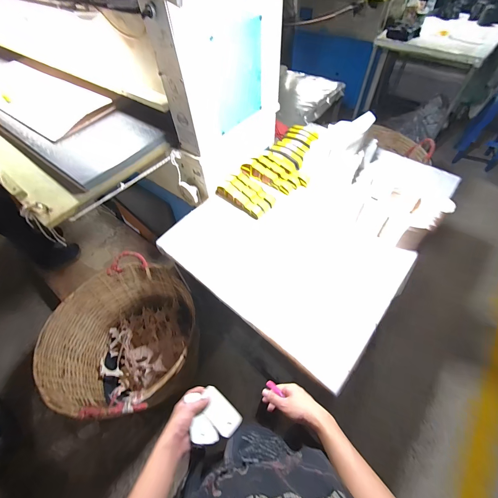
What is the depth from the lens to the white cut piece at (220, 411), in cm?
58.0
